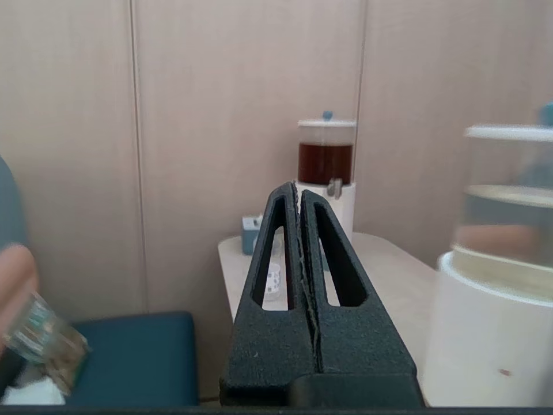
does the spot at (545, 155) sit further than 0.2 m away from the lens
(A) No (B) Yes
B
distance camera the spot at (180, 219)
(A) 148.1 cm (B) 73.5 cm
A
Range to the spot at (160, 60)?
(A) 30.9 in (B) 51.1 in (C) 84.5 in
B
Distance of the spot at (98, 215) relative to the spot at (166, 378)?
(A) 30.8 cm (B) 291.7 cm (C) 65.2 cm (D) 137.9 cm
C
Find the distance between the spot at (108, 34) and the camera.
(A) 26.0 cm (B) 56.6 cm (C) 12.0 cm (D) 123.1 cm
D
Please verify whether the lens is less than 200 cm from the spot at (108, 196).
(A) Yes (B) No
A
